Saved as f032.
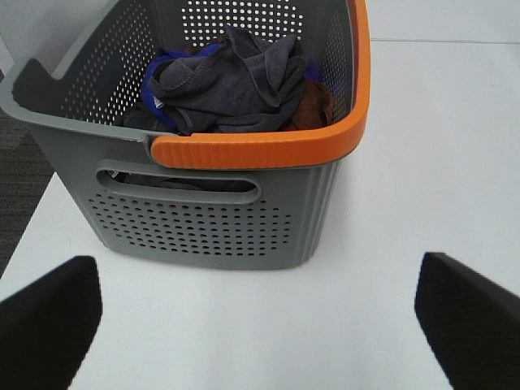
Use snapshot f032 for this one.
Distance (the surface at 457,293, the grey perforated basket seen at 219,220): 23.9 cm
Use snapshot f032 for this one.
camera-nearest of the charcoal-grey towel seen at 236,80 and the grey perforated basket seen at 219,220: The grey perforated basket
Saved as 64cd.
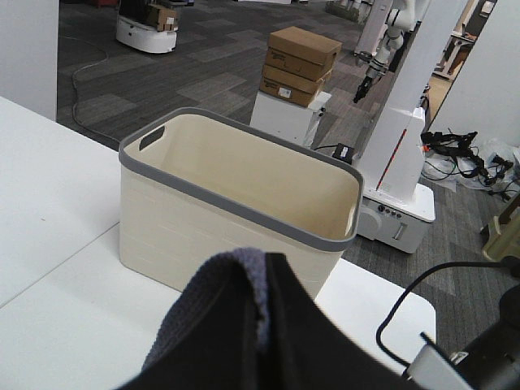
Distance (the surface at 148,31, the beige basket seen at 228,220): 381.3 cm
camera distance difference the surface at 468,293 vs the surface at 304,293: 204.5 cm
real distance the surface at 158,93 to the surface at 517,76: 299.9 cm
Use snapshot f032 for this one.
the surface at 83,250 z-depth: 42.2 cm
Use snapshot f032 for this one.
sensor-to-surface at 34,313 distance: 8.7 cm
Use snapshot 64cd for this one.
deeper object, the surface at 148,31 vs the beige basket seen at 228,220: The surface at 148,31
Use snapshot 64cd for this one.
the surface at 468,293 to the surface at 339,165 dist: 182.7 cm
